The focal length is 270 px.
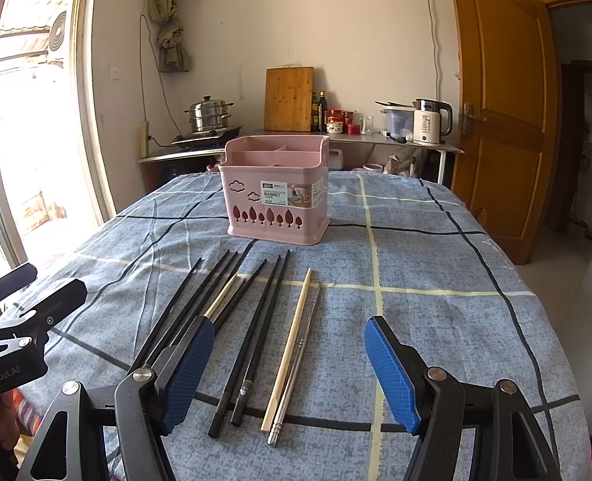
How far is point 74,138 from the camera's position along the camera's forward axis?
102.7 centimetres

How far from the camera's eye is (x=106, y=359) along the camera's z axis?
189 mm

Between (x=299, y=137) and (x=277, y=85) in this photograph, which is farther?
(x=277, y=85)

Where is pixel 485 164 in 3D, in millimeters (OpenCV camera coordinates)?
(1082, -446, 1203)

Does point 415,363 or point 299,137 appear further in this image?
point 299,137

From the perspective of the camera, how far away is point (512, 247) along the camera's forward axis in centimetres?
139.8

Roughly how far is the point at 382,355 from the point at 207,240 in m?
0.334

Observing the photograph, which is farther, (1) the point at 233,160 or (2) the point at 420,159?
(2) the point at 420,159

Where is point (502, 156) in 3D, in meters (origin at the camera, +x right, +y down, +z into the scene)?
(1.202, -0.504, 1.151)

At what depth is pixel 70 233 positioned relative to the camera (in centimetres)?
207.9

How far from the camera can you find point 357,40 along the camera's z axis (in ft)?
4.304

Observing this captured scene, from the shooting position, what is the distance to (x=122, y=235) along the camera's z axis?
0.423m

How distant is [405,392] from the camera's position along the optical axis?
0.222 ft

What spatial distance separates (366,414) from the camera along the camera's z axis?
15.5 centimetres

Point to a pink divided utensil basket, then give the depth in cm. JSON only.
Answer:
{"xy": [276, 194], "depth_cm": 35.3}

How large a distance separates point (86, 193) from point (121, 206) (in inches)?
9.79

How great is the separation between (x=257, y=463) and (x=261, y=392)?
5.9 centimetres

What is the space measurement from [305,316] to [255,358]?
6.6 cm
